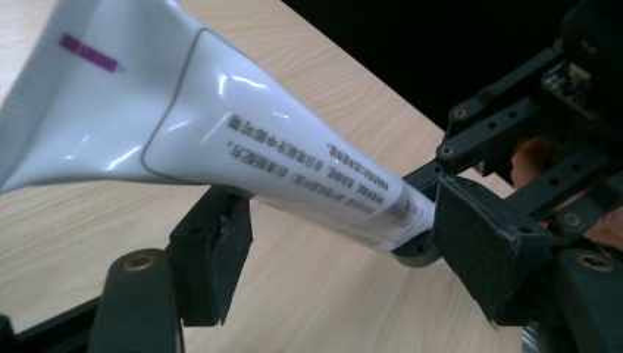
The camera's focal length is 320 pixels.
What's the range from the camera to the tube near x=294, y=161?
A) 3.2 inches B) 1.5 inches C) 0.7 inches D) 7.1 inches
A
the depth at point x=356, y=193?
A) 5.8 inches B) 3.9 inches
B
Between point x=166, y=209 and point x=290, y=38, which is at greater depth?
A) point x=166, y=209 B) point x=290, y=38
B
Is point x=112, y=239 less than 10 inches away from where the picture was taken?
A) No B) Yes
B
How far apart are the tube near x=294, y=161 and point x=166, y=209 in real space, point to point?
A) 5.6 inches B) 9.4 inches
A
